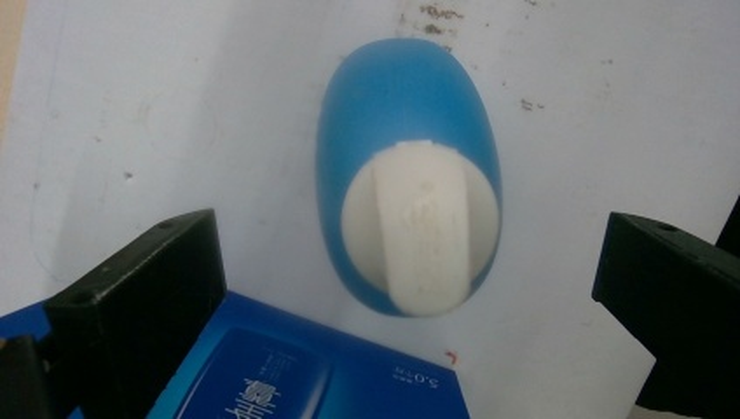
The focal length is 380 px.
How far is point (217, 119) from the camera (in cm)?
26.1
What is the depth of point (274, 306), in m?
0.278
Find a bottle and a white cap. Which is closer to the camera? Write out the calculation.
Bottle: pixel (393, 114), depth ≈ 9.3 cm
White cap: pixel (423, 229), depth ≈ 7.0 cm
Depths: 7.0 < 9.3
Closer to the camera: white cap
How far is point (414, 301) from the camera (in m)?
0.072
